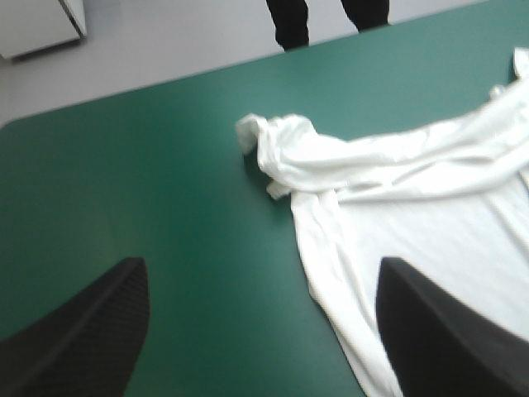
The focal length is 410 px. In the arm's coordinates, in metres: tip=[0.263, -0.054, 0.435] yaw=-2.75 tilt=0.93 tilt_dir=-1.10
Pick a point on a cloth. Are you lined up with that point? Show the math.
Cloth: pixel (434, 196)
Where the gripper would land if lowered straight down: (307, 394)
Gap right in the image ≈ 0.178 m
Gap up in the image ≈ 0.213 m
Image right, in the arm's axes = (cos(yaw), sin(yaw)) = (cos(-2.75), sin(-2.75)) = (-0.924, -0.382)
Image up, in the arm's axes = (-sin(yaw), cos(yaw)) = (0.382, -0.924)
Move = gap right × image right + gap up × image up = 0.178 × (-0.924, -0.382) + 0.213 × (0.382, -0.924) = (-0.083, -0.265) m
Goal = tip + move = (0.263, -0.054) + (-0.083, -0.265) = (0.180, -0.319) m
Length of the move = √((-0.083)² + (-0.265)²) = 0.278 m
Lined up (within 0.02 m)? 0.278 ≥ 0.02, so no
